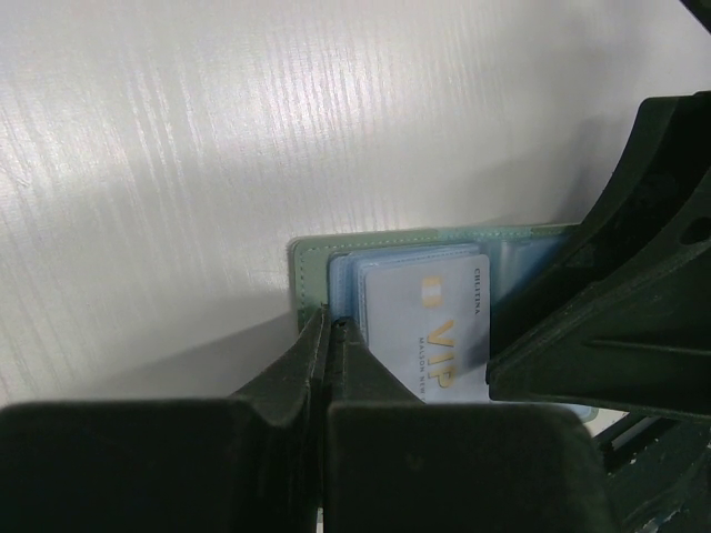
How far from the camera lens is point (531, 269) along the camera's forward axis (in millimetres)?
179

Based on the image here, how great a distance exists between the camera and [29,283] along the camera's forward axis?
114mm

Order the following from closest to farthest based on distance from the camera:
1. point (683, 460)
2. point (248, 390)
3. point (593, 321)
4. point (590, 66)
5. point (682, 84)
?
1. point (248, 390)
2. point (593, 321)
3. point (590, 66)
4. point (682, 84)
5. point (683, 460)

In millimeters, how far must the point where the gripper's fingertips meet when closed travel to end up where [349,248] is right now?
27

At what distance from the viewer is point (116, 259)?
12.2cm

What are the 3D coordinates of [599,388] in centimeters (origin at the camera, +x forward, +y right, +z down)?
(15.0, 8.4, 4.1)

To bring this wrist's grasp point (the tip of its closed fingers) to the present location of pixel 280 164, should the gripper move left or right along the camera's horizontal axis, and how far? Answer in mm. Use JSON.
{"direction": "left", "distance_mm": 19}

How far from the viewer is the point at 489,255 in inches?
6.70

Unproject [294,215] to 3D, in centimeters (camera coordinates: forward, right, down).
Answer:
(14.4, -2.1, -1.8)

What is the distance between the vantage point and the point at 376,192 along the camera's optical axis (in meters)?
0.156

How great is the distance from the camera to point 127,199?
121 millimetres

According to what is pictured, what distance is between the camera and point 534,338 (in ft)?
0.496

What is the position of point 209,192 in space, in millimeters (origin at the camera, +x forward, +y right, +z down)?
(131, -45, -24)

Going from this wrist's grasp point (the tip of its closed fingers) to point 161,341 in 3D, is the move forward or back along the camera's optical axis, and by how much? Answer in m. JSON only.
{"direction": "back", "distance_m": 0.018}

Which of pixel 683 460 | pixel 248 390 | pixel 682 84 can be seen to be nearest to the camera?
pixel 248 390

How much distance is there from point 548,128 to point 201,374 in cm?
17.2

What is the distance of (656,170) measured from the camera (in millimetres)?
157

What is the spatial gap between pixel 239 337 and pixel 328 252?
40 mm

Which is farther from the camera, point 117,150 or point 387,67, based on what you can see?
point 387,67

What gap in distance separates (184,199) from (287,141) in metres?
0.037

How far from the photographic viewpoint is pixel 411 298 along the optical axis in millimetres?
155

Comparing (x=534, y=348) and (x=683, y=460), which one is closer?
(x=534, y=348)

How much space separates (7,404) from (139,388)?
32mm

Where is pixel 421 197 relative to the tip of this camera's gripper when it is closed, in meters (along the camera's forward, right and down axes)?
(0.016, 0.030, -0.047)

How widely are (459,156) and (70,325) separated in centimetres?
14.3

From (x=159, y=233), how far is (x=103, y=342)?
0.035 metres

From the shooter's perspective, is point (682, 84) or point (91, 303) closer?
point (91, 303)
